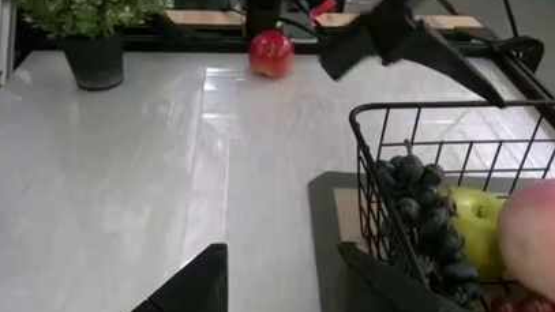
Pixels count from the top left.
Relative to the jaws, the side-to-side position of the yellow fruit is 156 mm right.
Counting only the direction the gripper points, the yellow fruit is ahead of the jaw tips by 201 mm.
